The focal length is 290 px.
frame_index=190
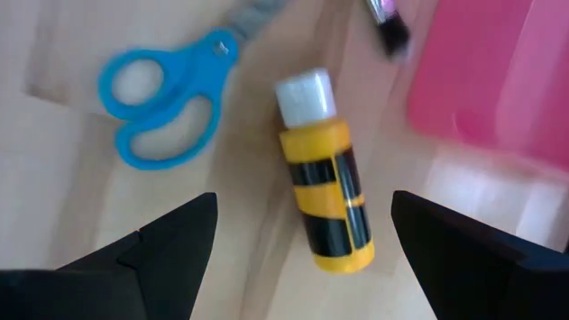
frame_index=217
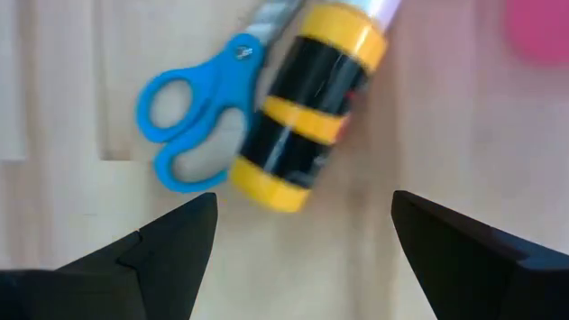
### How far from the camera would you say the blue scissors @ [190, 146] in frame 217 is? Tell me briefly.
Somewhere near 0.140 m.

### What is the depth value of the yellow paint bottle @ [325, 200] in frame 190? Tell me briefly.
About 0.144 m from the camera.

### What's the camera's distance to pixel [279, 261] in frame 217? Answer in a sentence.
The depth is 0.145 m.

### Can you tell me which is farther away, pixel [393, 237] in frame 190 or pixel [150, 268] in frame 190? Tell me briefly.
Pixel [393, 237] in frame 190, I'd say.

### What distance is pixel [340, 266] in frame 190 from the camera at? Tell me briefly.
Around 0.152 m.

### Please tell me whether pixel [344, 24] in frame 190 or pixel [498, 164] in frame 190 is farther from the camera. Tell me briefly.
Farther: pixel [498, 164] in frame 190

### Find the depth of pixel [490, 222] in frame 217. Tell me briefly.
Roughly 0.134 m.

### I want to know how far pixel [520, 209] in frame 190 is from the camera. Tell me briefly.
About 0.221 m.

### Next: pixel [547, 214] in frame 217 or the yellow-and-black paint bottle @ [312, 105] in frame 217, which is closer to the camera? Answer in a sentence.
The yellow-and-black paint bottle @ [312, 105] in frame 217 is nearer the lens.

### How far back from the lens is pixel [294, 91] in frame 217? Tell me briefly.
About 0.106 m.

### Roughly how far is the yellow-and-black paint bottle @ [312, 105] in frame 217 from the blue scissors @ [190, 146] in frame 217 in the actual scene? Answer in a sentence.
They're about 0.066 m apart.

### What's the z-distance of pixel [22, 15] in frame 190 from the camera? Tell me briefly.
0.131 m or so.

